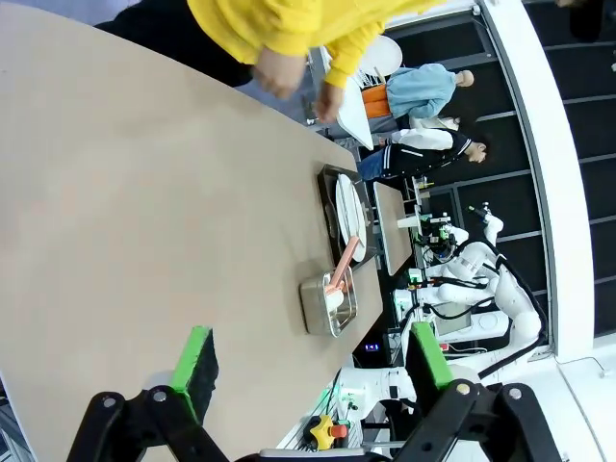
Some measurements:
Looking at the spot at pixel (94, 305) and the spot at pixel (555, 346), what sits nearer the lens is the spot at pixel (94, 305).
The spot at pixel (574, 357) is farther from the camera than the spot at pixel (254, 140) by 2.82 m.
Between the spot at pixel (240, 151) and the spot at pixel (585, 196), the object deeper in the scene is the spot at pixel (585, 196).
The distance between the camera and the spot at pixel (57, 407) comes out to 0.21 m.
Taking depth into account, the spot at pixel (574, 357) and the spot at pixel (94, 305) are 5.07 m apart.
